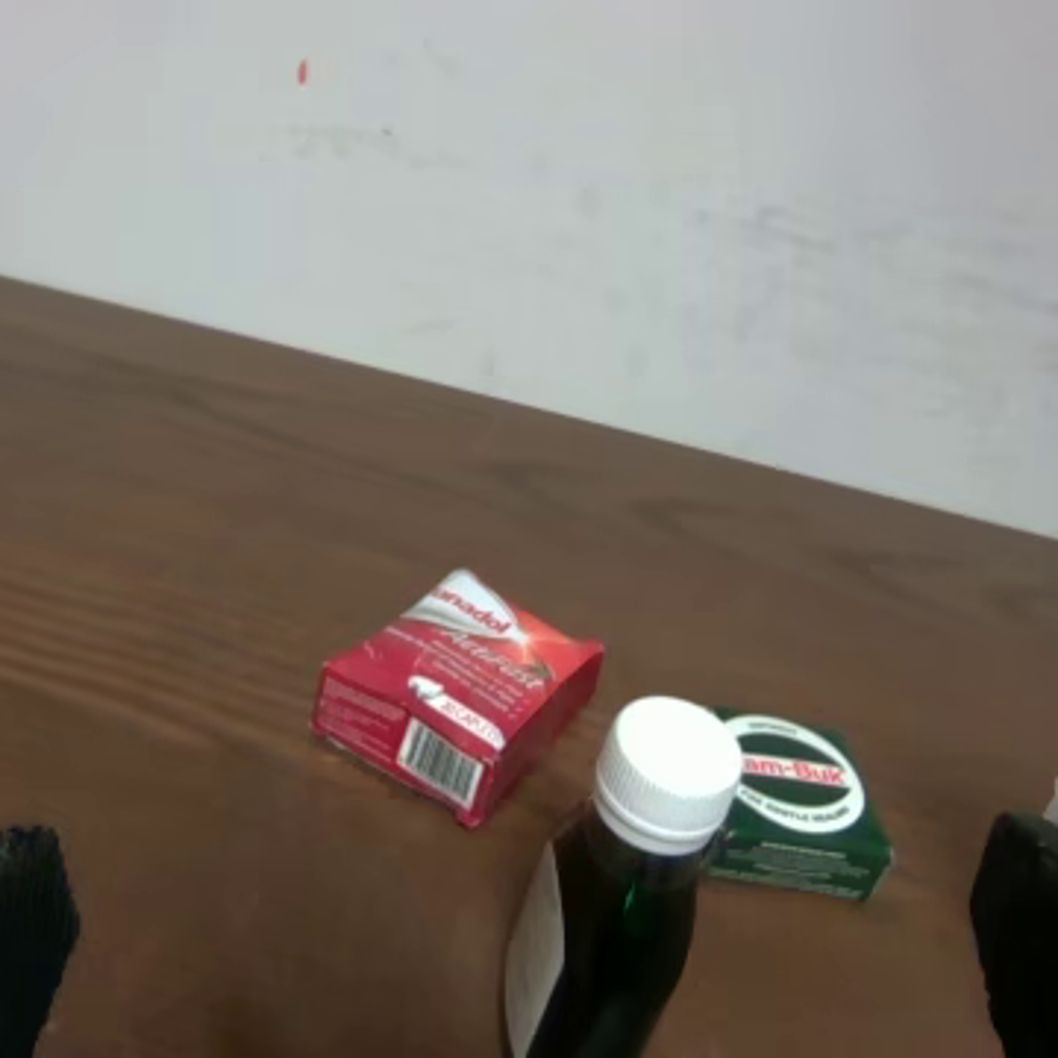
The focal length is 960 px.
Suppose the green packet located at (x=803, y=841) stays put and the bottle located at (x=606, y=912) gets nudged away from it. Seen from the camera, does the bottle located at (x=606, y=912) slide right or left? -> left
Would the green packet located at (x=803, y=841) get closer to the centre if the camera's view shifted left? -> no
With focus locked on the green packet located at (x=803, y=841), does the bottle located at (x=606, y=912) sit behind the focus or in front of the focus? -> in front of the focus
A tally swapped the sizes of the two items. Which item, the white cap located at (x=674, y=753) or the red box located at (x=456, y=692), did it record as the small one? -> the red box
